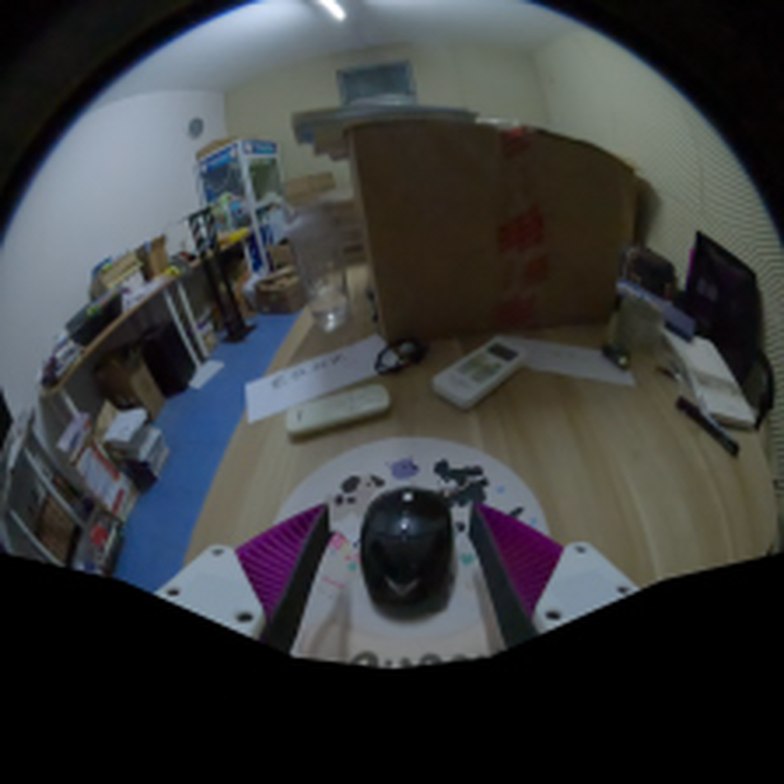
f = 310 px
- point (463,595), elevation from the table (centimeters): 0.0
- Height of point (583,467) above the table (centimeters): 0.0
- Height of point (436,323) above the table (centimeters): 3.2
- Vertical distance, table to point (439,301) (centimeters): 6.7
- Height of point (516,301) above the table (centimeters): 5.6
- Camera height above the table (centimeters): 23.3
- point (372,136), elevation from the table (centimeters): 30.2
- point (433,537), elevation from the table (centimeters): 5.0
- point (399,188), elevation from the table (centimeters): 22.7
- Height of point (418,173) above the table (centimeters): 24.5
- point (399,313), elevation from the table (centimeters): 5.5
